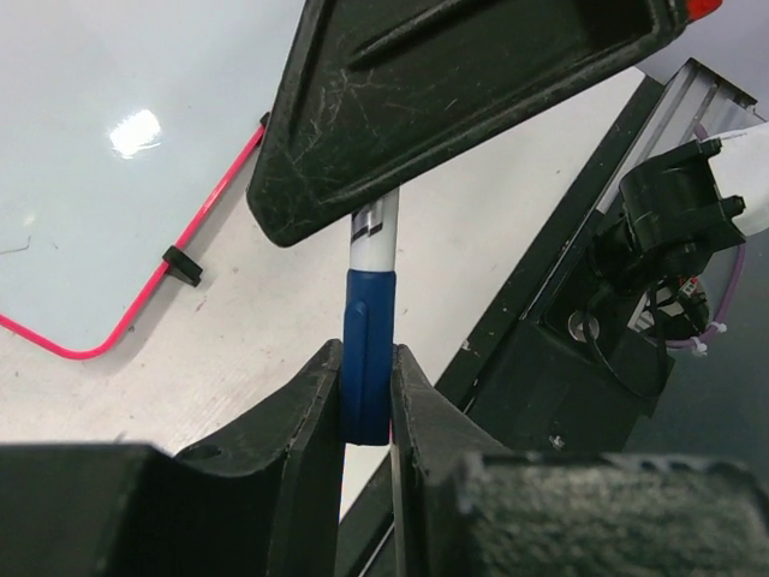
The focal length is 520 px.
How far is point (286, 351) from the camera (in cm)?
42.6
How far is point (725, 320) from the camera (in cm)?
50.0
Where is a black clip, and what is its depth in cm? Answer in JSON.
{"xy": [184, 269], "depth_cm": 40.2}
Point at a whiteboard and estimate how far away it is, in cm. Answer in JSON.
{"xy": [71, 111], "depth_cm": 47.0}
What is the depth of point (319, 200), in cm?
9.6
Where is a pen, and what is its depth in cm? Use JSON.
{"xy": [368, 335], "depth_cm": 11.5}
